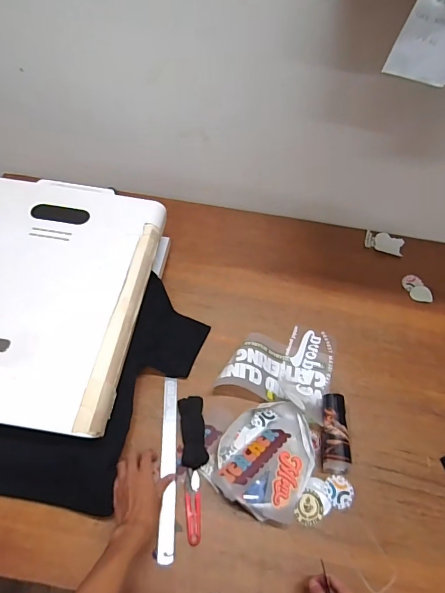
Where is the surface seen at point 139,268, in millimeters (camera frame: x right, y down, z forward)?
(-163, -55, 747)

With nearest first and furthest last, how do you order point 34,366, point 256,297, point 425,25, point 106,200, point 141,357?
point 425,25, point 34,366, point 141,357, point 106,200, point 256,297

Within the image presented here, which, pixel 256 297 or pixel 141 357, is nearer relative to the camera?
pixel 141 357

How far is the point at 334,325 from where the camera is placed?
0.91 meters

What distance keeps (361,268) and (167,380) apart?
22.95 inches

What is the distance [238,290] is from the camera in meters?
0.94

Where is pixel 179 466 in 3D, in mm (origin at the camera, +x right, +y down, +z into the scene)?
(-79, 316, 707)

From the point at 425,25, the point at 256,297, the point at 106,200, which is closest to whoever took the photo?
the point at 425,25

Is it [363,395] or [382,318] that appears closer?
[363,395]

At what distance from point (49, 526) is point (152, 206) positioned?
633 mm

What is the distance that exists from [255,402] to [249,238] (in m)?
0.47

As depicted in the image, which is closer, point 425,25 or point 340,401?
point 425,25

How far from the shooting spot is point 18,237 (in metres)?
0.76

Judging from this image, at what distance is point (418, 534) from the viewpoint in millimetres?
686

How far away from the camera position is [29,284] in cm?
71.0

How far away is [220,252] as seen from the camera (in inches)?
40.08

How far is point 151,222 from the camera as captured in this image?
2.664ft

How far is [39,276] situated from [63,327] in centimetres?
12.3

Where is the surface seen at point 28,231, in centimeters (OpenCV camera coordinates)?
(-39.4, -13.1, 77.3)

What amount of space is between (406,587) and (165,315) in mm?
659

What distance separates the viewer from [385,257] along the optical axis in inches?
40.79

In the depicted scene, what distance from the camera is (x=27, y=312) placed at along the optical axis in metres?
0.68

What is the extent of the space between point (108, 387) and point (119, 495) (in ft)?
0.57
